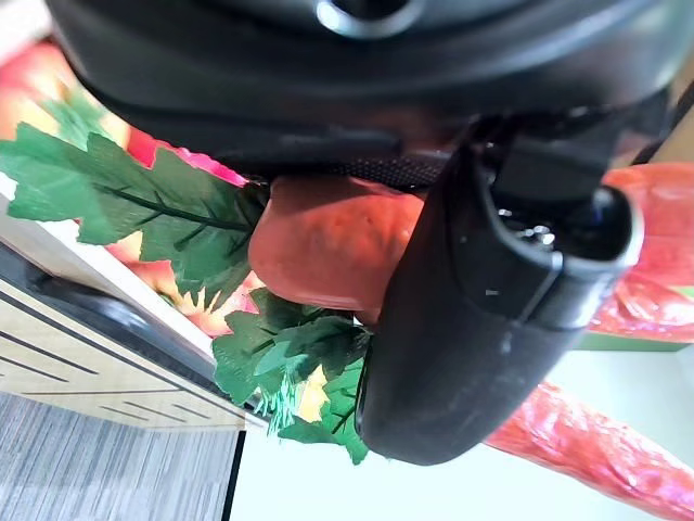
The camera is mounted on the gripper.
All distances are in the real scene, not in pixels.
distance from pixel (43, 254) to pixel (144, 300) is roughly 7.1 centimeters
From where the picture was taken, pixel (325, 332) is about 9.9 centimeters away.
The distance separating pixel (325, 332) and pixel (572, 21) is roughly 8.5 centimeters.
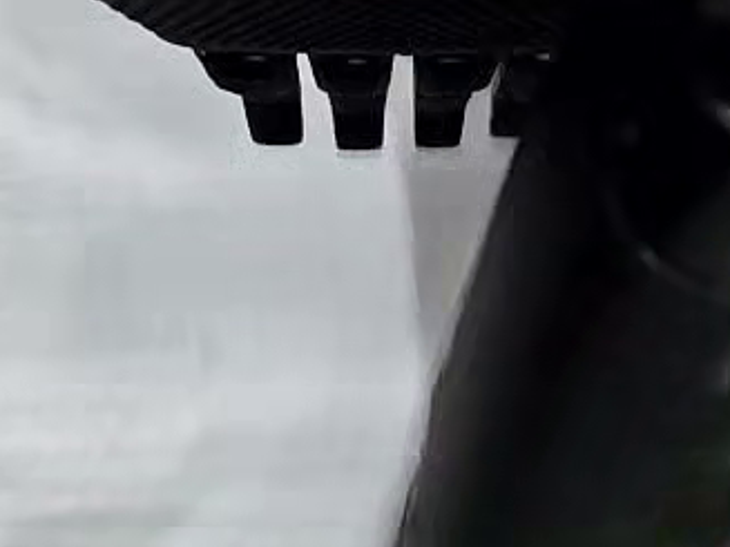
distance from pixel (331, 25) to pixel (226, 545) is roughly 60.6 centimeters
From where the picture was taken, pixel (652, 505) is about 6.7 centimeters away.
The distance separating pixel (686, 458) and pixel (652, 505) is roughly 0.8 centimeters.
